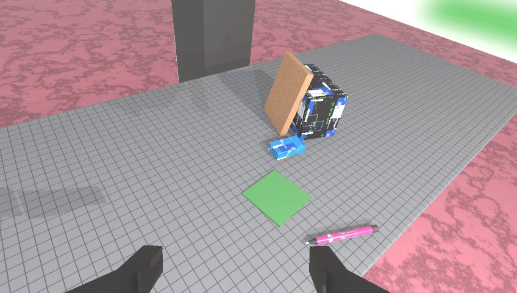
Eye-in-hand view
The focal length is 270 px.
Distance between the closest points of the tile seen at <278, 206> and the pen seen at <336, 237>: 4.0 centimetres
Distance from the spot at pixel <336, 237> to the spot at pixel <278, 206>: 9.0 centimetres
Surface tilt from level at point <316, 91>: 0 degrees
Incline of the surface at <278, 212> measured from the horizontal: 0 degrees
